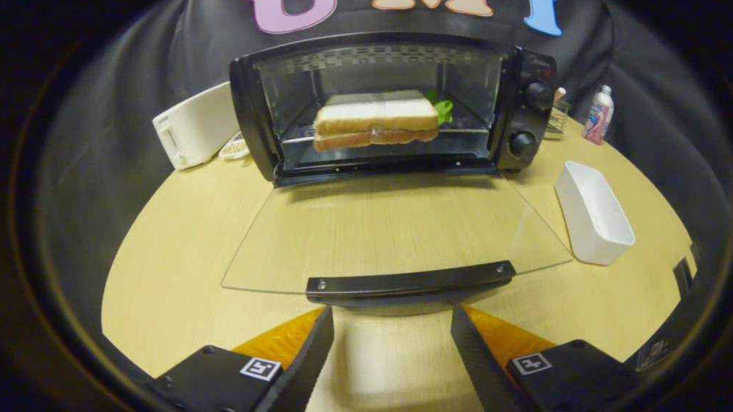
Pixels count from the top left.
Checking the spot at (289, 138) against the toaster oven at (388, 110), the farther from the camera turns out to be the spot at (289, 138).
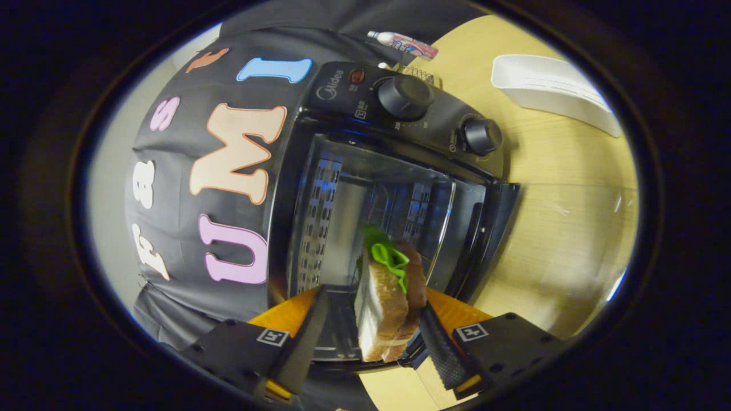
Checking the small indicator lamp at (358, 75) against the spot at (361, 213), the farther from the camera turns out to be the spot at (361, 213).
